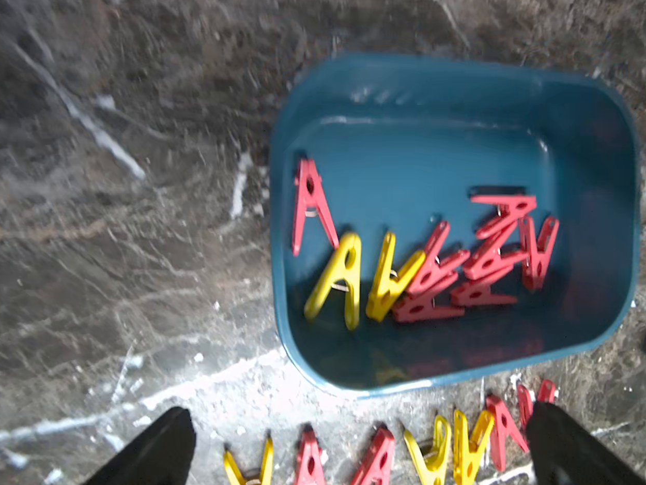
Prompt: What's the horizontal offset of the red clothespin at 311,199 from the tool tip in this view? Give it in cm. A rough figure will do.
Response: 3cm left.

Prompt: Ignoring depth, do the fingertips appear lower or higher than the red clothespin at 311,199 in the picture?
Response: Lower.

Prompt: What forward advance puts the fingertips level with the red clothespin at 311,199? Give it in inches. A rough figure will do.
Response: 5in.

